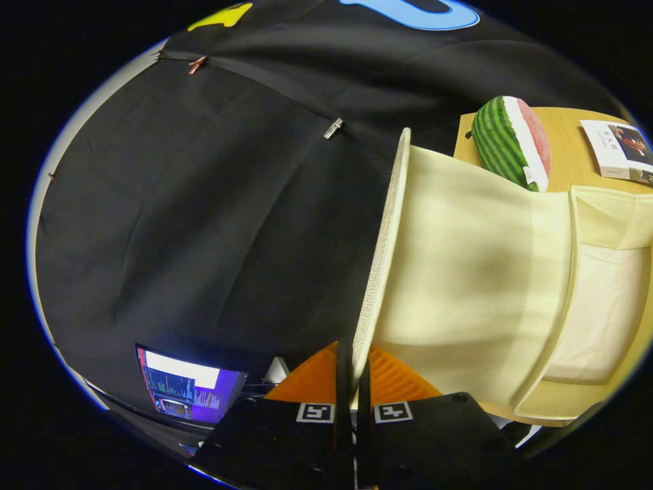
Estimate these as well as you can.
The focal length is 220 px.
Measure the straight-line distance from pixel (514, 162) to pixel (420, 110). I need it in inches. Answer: 20.2 inches
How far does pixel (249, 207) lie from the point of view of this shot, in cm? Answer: 67.8 centimetres
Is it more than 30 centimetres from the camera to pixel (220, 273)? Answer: yes
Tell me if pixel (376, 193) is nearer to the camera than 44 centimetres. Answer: no
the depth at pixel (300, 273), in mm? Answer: 763 millimetres
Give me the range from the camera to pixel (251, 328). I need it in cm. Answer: 69.7 centimetres
